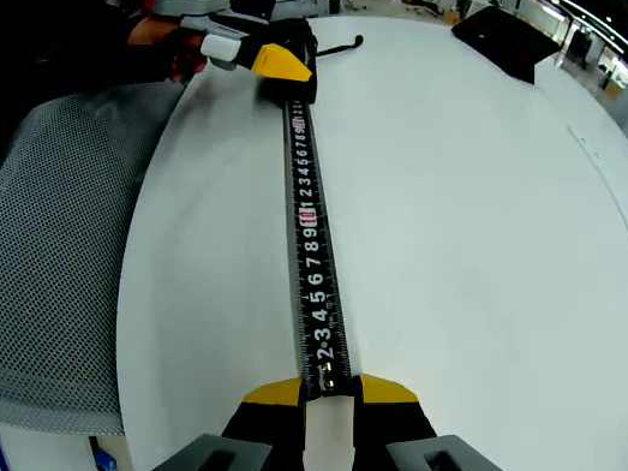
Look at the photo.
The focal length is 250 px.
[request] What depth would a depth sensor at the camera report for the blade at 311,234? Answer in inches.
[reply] Roughly 5.9 inches.
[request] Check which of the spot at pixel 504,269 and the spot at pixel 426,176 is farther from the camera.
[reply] The spot at pixel 426,176.
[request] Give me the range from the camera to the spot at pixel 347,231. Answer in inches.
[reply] Roughly 6.3 inches.
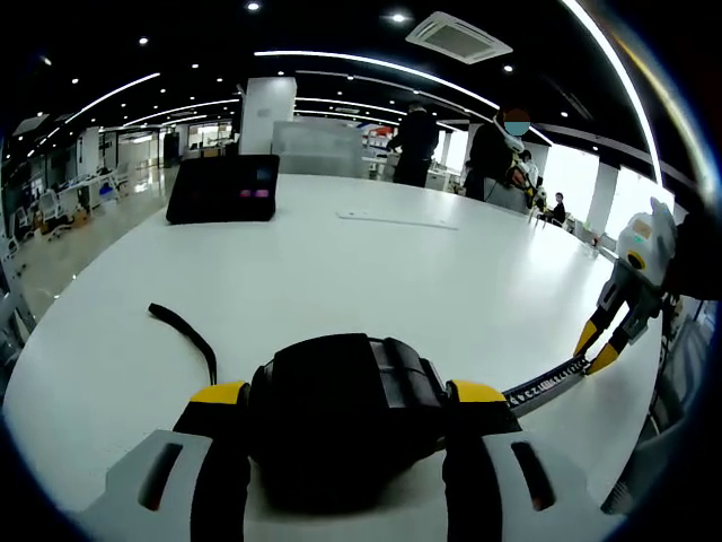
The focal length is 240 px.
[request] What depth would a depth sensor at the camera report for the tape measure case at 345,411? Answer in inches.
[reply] Roughly 2.3 inches.
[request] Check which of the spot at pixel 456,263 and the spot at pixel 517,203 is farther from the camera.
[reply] The spot at pixel 517,203.
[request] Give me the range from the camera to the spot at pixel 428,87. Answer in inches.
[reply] Roughly 155.6 inches.
